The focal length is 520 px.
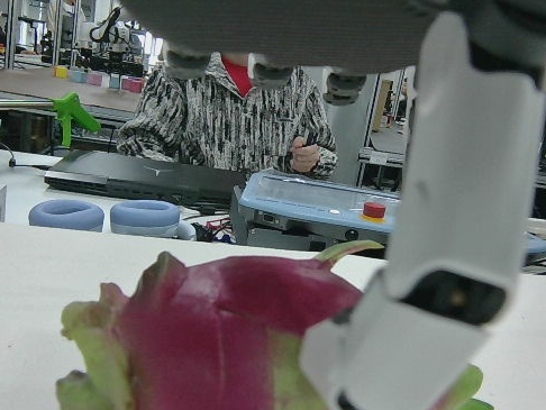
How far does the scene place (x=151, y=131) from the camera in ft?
3.694

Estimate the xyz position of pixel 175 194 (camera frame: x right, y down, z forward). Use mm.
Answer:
(-173, -18, 938)

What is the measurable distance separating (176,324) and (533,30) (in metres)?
0.132

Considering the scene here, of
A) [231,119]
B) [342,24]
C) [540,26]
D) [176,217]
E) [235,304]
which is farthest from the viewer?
[231,119]

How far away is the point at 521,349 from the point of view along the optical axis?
0.404 metres

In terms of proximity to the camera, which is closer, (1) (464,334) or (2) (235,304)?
(1) (464,334)

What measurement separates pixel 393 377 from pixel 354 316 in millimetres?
12

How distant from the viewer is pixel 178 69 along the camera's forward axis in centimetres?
16.1

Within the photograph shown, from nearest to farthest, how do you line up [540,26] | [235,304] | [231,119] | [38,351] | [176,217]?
[540,26] < [235,304] < [38,351] < [176,217] < [231,119]

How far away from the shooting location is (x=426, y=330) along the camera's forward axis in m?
0.078

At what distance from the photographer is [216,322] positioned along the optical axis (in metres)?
0.161

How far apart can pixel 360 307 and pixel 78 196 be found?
87.5cm

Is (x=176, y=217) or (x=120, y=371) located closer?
(x=120, y=371)

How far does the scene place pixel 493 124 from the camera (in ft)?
0.225

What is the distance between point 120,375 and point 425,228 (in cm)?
12.5

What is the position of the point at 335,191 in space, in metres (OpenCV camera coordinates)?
(0.099, -0.022, 0.822)

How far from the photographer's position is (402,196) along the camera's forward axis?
0.078 m

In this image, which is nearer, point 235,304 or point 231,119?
point 235,304

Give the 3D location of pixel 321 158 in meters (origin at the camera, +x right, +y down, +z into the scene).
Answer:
(0.111, -0.105, 1.173)

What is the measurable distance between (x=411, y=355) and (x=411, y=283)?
0.46 inches

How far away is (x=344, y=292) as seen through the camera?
184mm

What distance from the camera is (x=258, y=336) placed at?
0.525 feet
